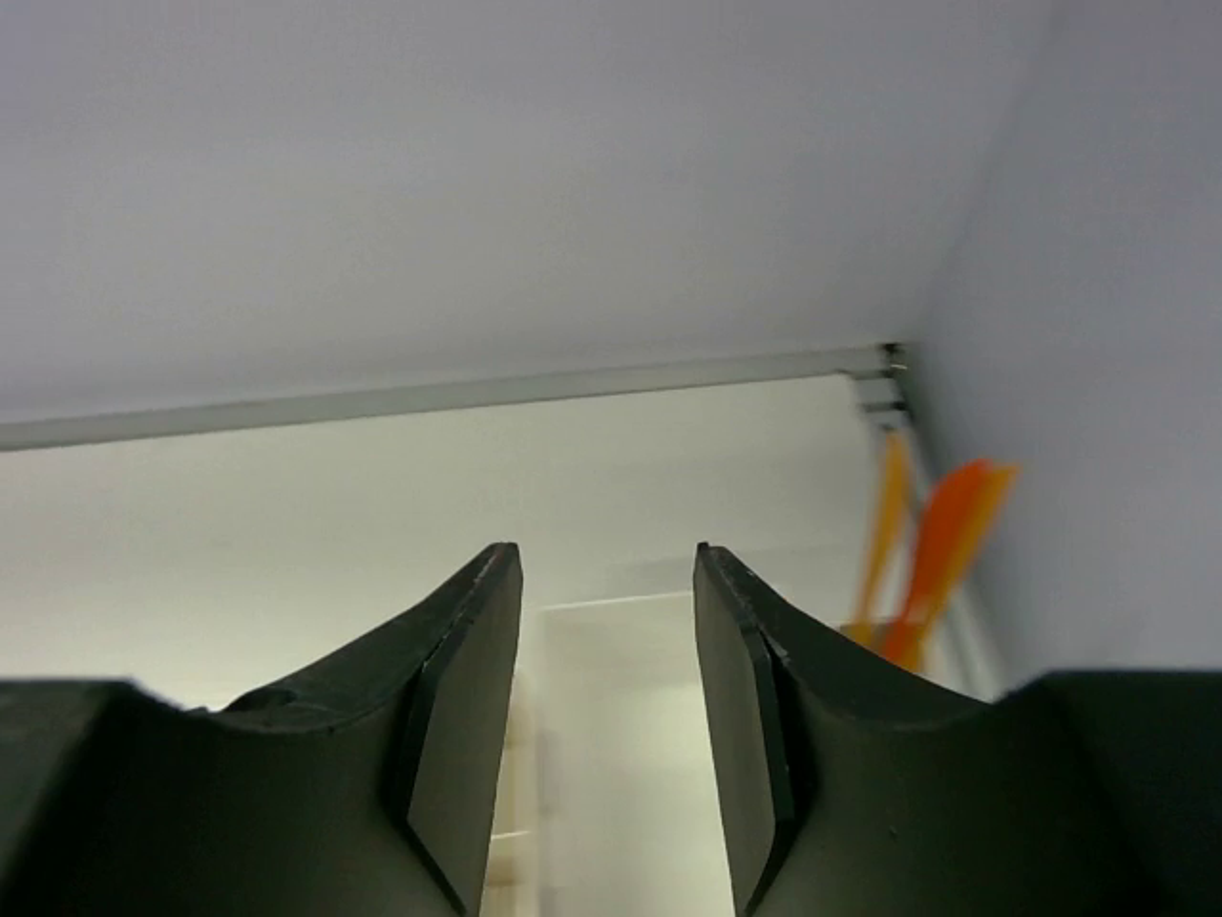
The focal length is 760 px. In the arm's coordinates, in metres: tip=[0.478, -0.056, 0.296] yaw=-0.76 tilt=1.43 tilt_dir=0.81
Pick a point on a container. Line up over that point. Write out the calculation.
Container: at (611, 660)
Spot straight below the gripper: (628, 799)
Gap right in the image ≈ -0.008 m
Gap up in the image ≈ 0.063 m
Image right, in the arm's axes = (cos(yaw), sin(yaw)) = (cos(-0.76), sin(-0.76)) = (0.725, -0.689)
Image up, in the arm's axes = (-sin(yaw), cos(yaw)) = (0.689, 0.725)
Move = gap right * image right + gap up * image up = -0.008 * (0.725, -0.689) + 0.063 * (0.689, 0.725) = (0.038, 0.051) m
Target = tip + move = (0.478, -0.056) + (0.038, 0.051) = (0.516, -0.005) m
Length of the move = sqrt(0.038^2 + 0.051^2) = 0.064 m
Already lined up (within 0.02 m)? 0.064 >= 0.02, so no
